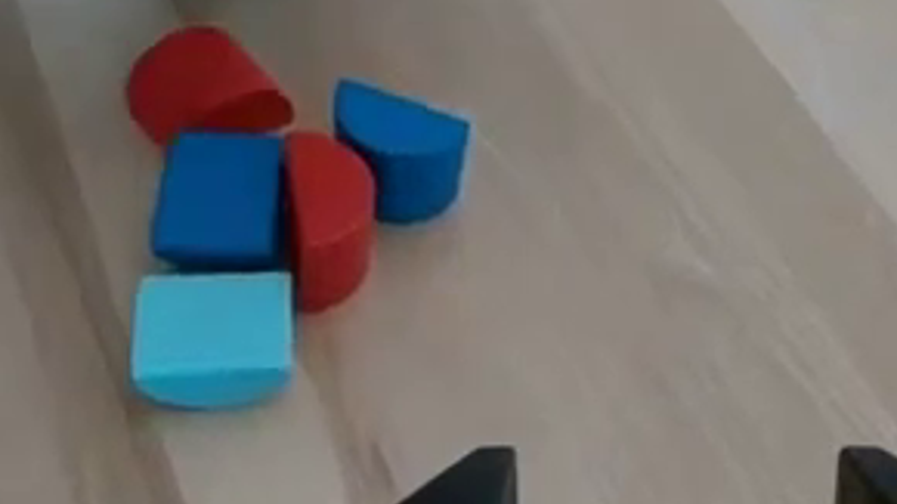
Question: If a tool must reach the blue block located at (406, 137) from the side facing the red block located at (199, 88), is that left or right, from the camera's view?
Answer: left

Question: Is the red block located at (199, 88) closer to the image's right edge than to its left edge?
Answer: no

